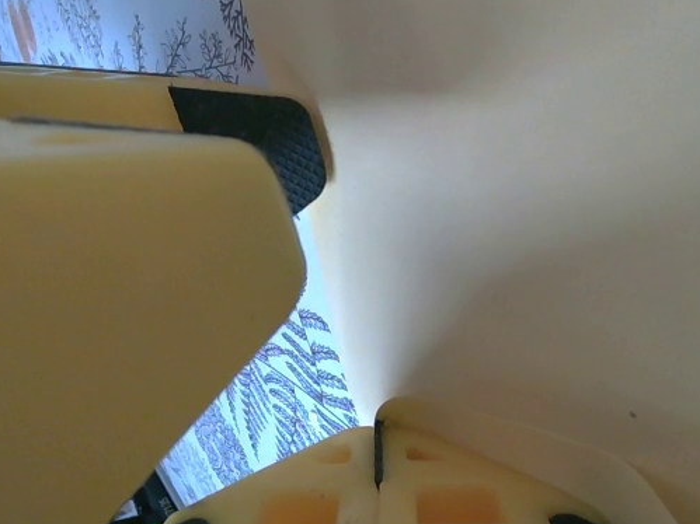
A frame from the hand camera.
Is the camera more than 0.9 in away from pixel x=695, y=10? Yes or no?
Yes.

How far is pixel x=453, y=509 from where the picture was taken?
70 mm.

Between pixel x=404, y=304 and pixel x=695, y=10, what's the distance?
53 mm.

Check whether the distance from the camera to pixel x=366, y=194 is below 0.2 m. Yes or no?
Yes.

